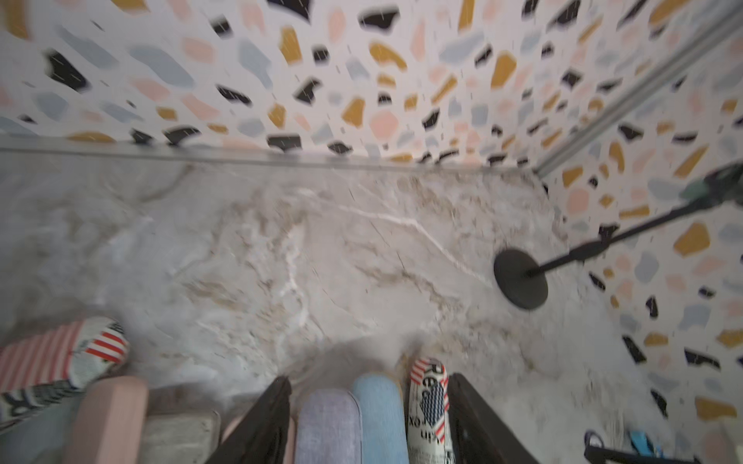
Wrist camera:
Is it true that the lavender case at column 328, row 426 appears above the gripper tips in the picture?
no
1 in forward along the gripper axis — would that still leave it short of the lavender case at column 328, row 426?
yes
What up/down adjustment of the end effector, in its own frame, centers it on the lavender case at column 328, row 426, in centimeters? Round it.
down by 17 cm
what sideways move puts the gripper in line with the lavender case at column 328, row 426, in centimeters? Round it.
left by 4 cm
